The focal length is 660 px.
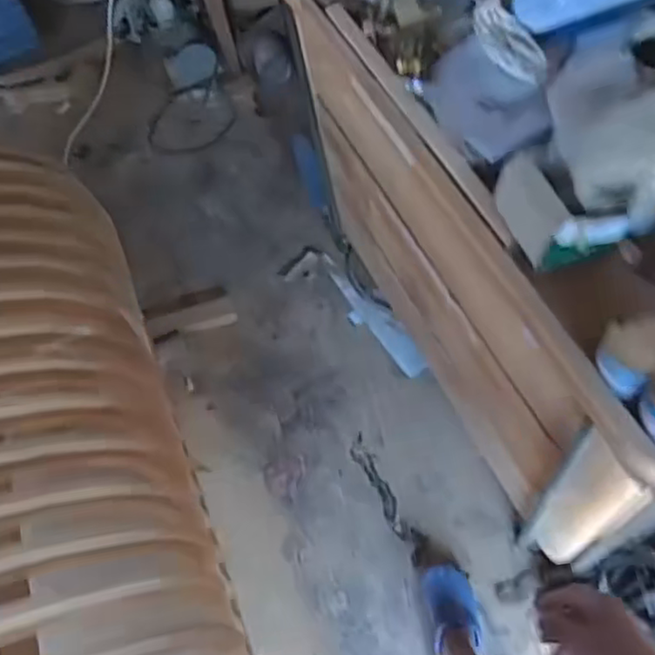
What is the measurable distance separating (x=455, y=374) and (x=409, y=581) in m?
0.47

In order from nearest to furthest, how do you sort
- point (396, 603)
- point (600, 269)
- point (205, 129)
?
1. point (600, 269)
2. point (396, 603)
3. point (205, 129)

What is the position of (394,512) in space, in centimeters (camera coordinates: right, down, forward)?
(15.6, 42.7, 148.6)

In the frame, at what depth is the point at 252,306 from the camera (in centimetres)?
180.1

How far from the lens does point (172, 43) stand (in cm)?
218.6

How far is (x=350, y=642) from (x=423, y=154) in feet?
3.32

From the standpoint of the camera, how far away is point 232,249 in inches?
73.40

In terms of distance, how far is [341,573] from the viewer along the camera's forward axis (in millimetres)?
1446

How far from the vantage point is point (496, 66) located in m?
0.92

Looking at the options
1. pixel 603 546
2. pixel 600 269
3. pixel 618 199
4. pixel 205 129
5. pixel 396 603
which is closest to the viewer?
pixel 618 199

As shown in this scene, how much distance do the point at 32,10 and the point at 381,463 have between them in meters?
1.84

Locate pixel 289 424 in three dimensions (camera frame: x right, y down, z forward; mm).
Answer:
(-90, 244, 1624)

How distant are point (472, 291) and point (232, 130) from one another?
1.32 meters

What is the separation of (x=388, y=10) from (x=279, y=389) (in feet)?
3.06

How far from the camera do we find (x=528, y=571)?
1.37m

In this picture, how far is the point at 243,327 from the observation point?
5.809 feet

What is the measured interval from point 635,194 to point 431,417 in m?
0.95

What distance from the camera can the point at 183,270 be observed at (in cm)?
184.3

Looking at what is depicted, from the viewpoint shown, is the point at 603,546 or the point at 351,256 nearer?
the point at 603,546

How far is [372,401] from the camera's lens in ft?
5.32

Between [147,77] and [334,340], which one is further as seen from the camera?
[147,77]

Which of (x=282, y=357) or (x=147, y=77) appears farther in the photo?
(x=147, y=77)

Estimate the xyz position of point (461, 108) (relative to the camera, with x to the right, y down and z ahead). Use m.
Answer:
(0.186, -0.298, 0.930)
